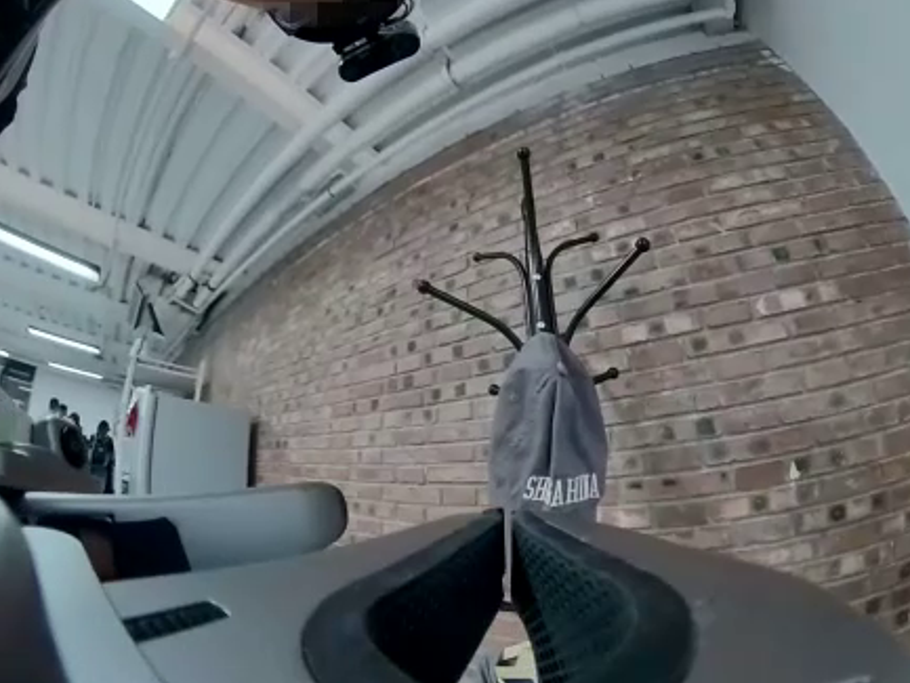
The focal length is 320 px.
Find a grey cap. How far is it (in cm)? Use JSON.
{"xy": [549, 440], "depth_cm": 29.7}
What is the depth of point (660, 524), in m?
0.58
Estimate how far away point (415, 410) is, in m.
0.95
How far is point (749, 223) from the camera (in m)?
0.64
